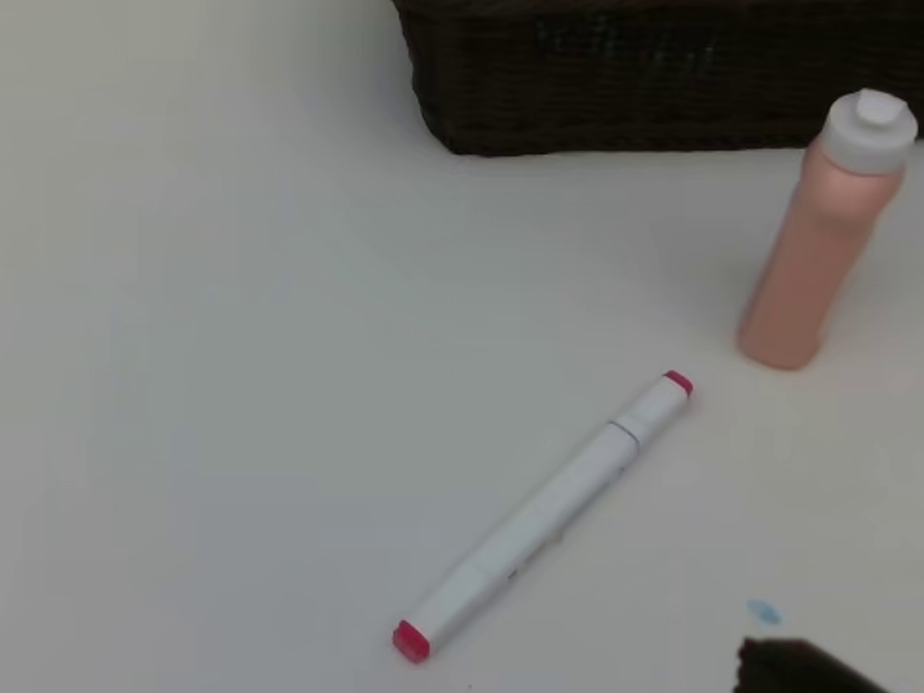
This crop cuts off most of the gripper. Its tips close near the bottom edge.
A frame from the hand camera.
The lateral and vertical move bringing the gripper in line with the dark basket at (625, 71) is 123 mm right and 11 mm up.
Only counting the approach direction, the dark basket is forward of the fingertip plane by 399 mm.
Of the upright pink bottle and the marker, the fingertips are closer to the marker.
